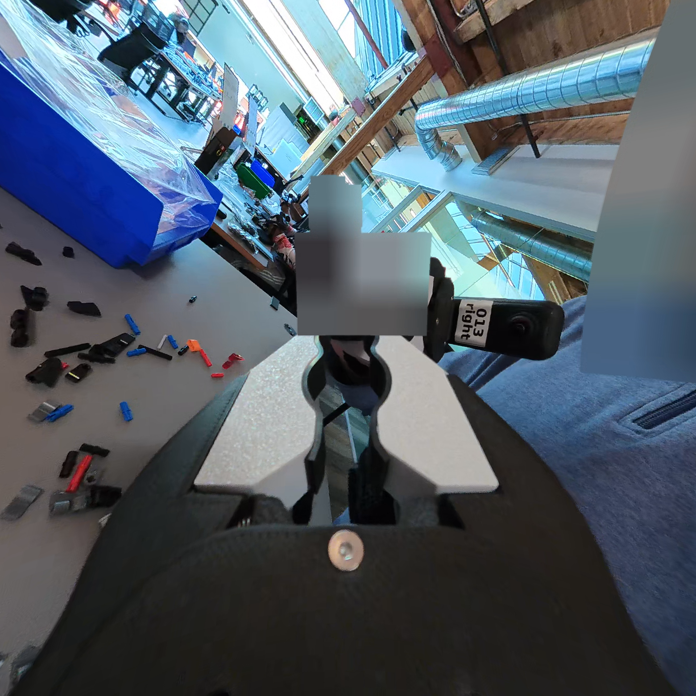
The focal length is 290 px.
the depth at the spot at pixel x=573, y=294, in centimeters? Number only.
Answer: 379
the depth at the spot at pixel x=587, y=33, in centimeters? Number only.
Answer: 229
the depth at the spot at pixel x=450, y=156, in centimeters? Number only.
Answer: 420
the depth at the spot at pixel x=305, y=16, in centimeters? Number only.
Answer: 424
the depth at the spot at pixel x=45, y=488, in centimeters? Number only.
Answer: 17
